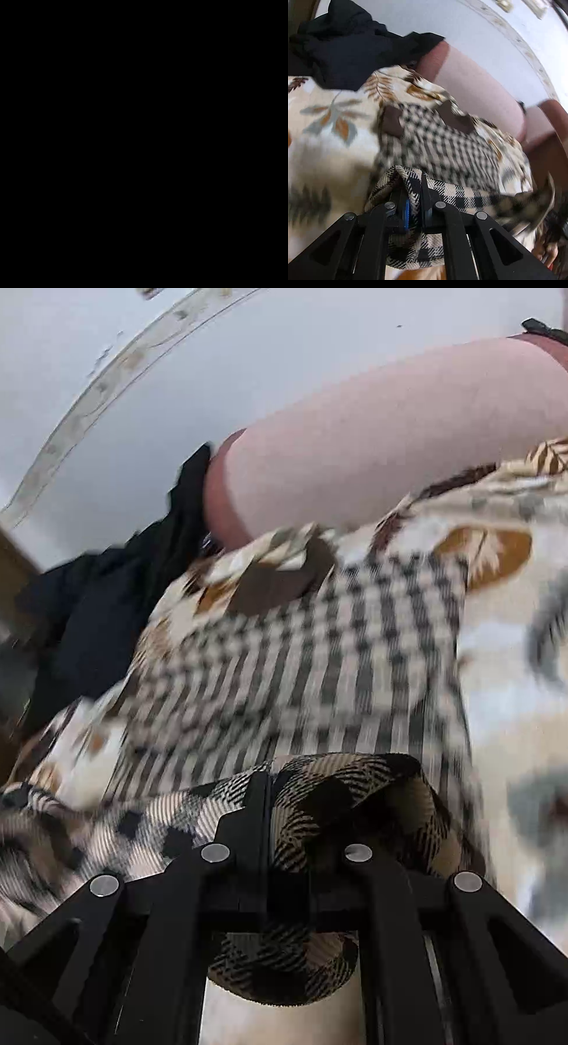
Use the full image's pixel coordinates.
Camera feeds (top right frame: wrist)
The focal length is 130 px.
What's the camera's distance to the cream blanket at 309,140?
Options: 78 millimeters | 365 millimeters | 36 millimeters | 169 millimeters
169 millimeters
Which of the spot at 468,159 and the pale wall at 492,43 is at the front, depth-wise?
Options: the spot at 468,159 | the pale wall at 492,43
the spot at 468,159
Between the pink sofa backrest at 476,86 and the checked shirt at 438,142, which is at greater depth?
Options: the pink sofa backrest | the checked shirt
the pink sofa backrest
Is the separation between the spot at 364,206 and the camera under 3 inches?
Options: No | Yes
No
